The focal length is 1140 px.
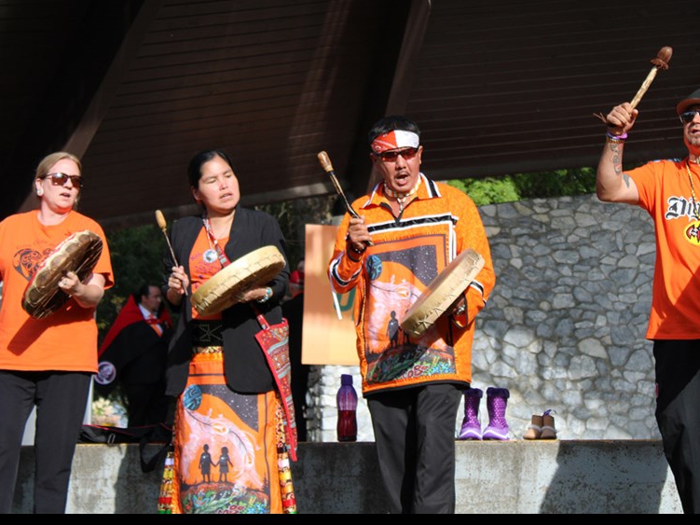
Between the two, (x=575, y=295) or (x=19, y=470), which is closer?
(x=19, y=470)

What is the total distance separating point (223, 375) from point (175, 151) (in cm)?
416

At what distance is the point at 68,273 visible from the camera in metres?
4.74

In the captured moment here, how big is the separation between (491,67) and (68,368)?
4.92 m

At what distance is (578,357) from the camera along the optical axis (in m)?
11.0

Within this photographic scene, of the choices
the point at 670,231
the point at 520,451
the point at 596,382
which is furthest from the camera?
the point at 596,382

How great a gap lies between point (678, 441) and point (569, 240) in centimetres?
683

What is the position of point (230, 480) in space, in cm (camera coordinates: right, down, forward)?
(-48, 88, 463)

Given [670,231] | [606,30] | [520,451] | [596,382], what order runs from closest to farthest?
1. [670,231]
2. [520,451]
3. [606,30]
4. [596,382]

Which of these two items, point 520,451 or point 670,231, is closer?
point 670,231

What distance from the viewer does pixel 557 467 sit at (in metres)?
5.50

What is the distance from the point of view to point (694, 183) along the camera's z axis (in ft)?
14.9

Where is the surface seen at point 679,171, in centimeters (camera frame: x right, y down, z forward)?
(134, -37, 462)

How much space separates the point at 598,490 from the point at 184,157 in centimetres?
449

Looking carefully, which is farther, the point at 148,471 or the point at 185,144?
the point at 185,144

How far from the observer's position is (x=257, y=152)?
9098mm

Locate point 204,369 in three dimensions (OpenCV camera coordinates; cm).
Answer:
(-60, 45, 477)

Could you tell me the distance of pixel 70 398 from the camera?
4.90m

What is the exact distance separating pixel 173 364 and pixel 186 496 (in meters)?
0.55

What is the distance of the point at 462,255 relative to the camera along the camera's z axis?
4.40 m

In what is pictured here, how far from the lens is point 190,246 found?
4941mm

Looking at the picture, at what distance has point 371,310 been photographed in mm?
4645

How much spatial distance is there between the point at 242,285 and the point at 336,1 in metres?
3.95
